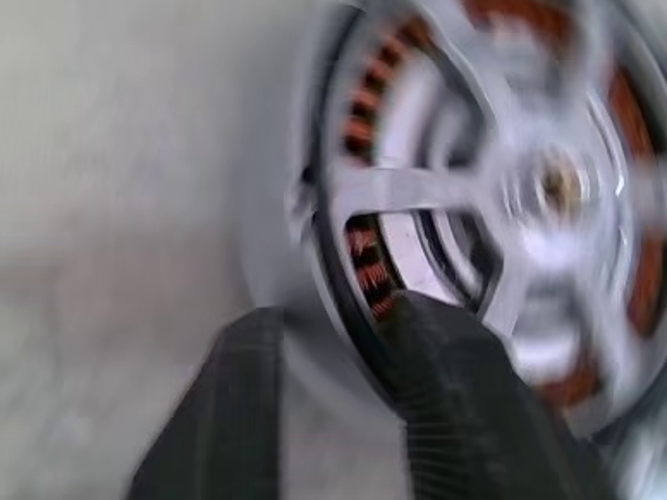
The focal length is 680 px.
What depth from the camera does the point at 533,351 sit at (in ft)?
0.394

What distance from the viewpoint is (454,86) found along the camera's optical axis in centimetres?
11.8

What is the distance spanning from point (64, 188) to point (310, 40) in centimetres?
4.7

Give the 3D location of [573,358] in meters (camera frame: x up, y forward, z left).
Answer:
(-0.019, 0.122, -0.042)

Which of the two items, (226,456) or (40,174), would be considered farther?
(40,174)

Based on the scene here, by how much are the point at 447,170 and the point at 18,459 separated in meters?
0.082

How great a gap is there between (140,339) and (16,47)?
52 millimetres

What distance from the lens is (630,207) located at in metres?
0.130

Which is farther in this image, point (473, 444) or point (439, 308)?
point (439, 308)

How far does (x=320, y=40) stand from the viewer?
11.2 centimetres

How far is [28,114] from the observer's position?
10.7 cm

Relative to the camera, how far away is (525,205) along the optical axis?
120 millimetres

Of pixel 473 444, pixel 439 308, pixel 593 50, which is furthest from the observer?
pixel 593 50

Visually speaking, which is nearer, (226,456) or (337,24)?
(226,456)

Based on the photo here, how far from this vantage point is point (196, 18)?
124 mm

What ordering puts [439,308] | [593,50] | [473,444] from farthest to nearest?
[593,50] → [439,308] → [473,444]

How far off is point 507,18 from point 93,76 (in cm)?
7.4

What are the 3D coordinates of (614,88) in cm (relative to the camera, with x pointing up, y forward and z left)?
(3.0, 13.2, -5.2)

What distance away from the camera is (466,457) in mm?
64

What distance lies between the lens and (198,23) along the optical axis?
4.88 inches

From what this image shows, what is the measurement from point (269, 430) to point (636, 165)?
0.316ft

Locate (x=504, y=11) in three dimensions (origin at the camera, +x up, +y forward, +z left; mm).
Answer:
(43, 127, -31)
